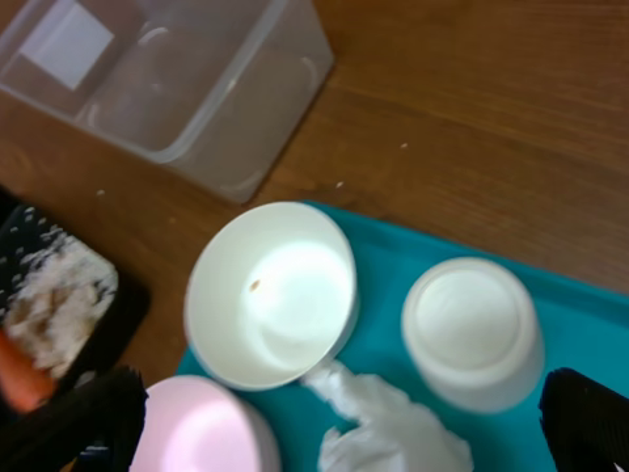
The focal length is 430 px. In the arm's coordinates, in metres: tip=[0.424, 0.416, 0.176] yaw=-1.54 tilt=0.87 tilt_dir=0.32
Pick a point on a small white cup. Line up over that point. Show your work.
Small white cup: pixel (469, 320)
Spot straight below the gripper: (440, 404)
Offset right in the picture ≈ 0.025 m
Offset up in the picture ≈ 0.033 m
Picture right, in the arm's axes = (cos(yaw), sin(yaw)) = (cos(-1.54), sin(-1.54)) = (0.031, -1.000)
Picture up, in the arm's axes = (-sin(yaw), cos(yaw)) = (1.000, 0.031)
Move = offset right · picture right + offset up · picture up = 0.025 · (0.031, -1.000) + 0.033 · (1.000, 0.031) = (0.034, -0.024) m
New position = tip + move = (0.424, 0.416) + (0.034, -0.024) = (0.458, 0.392) m
Distance to move = √(0.034² + (-0.024)²) = 0.042 m
Lined up before moving (within 0.02 m)? 0.042 ≥ 0.02, so no
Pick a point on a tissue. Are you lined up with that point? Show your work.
Tissue: pixel (400, 441)
Spot straight below the gripper: (440, 404)
Offset right in the picture ≈ -0.016 m
Offset up in the picture ≈ -0.018 m
Picture right, in the arm's axes = (cos(yaw), sin(yaw)) = (cos(-1.54), sin(-1.54)) = (0.031, -1.000)
Picture up, in the arm's axes = (-sin(yaw), cos(yaw)) = (1.000, 0.031)
Move = offset right · picture right + offset up · picture up = -0.016 · (0.031, -1.000) + (-0.018) · (1.000, 0.031) = (-0.018, 0.015) m
New position = tip + move = (0.424, 0.416) + (-0.018, 0.015) = (0.406, 0.431) m
Distance to move = √((-0.018)² + 0.015²) = 0.023 m
Lined up (within 0.02 m)? 0.023 ≥ 0.02, so no
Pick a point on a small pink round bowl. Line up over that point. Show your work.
Small pink round bowl: pixel (207, 434)
Spot straight below the gripper: (440, 404)
Offset right in the picture ≈ -0.160 m
Offset up in the picture ≈ -0.019 m
Picture right, in the arm's axes = (cos(yaw), sin(yaw)) = (cos(-1.54), sin(-1.54)) = (0.031, -1.000)
Picture up, in the arm's axes = (-sin(yaw), cos(yaw)) = (1.000, 0.031)
Move = offset right · picture right + offset up · picture up = -0.160 · (0.031, -1.000) + (-0.019) · (1.000, 0.031) = (-0.024, 0.159) m
New position = tip + move = (0.424, 0.416) + (-0.024, 0.159) = (0.400, 0.575) m
Distance to move = √((-0.024)² + 0.159²) = 0.161 m
Lined up before moving (within 0.02 m)? 0.161 ≥ 0.02, so no
